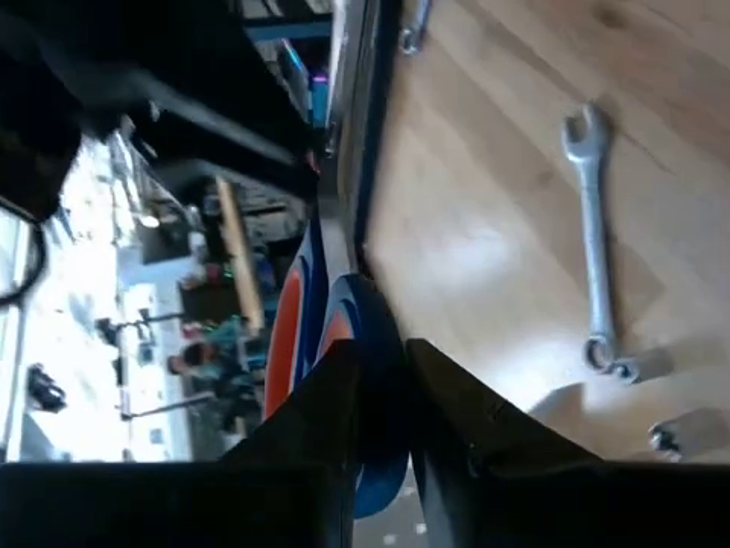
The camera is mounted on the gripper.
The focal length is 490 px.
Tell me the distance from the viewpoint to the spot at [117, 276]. 4028 millimeters
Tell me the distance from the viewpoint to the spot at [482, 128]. 348 millimeters
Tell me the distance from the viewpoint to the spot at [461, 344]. 437 millimeters
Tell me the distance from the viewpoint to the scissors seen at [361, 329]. 101 millimeters
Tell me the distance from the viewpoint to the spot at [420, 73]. 417 millimeters
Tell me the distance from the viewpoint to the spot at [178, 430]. 3858 millimeters
